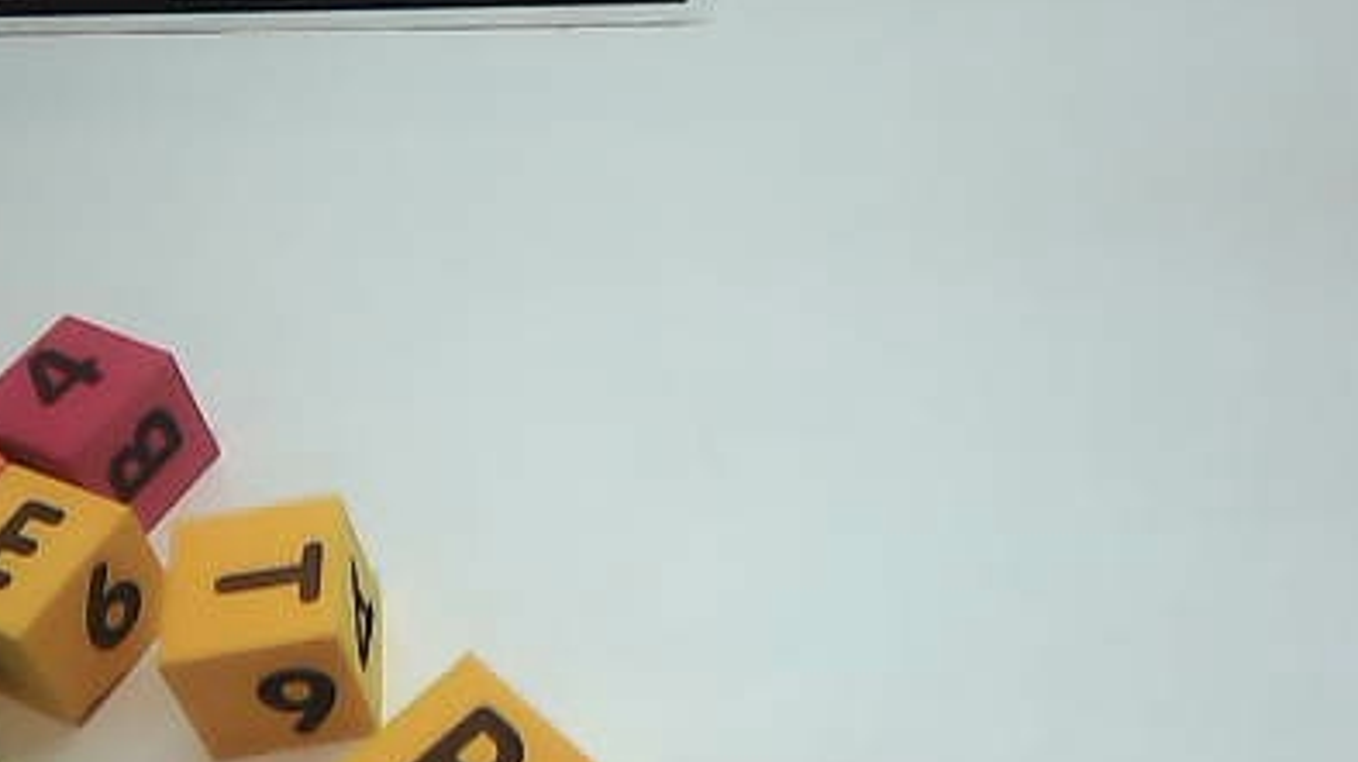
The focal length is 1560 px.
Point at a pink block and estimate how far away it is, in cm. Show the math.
Pixel: (94, 405)
Edge pixels: (29, 350), (184, 492)
Apparent size = sqrt((184 - 29)^2 + (492 - 350)^2) = 210 px
Real size: about 6.9 cm
Depth = focal length * real size / apparent size = 1560 * 6.9 / 210 = 51.3 cm
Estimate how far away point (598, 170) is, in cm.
61.4
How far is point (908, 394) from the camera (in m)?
0.50
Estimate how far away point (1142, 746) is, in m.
0.41
